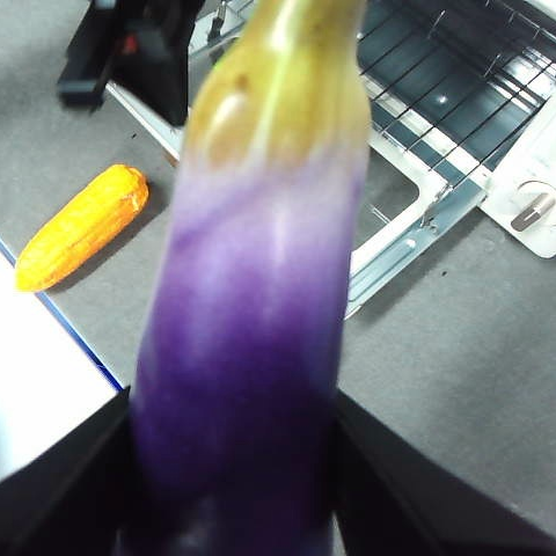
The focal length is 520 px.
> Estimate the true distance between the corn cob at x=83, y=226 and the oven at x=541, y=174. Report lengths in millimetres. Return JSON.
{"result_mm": 333}
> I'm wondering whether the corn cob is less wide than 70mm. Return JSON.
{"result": true}
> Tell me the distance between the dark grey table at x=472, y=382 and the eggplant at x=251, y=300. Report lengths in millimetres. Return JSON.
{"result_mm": 376}
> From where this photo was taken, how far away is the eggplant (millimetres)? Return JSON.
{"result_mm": 84}
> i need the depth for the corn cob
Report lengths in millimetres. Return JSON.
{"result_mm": 424}
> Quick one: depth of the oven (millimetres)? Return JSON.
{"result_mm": 346}
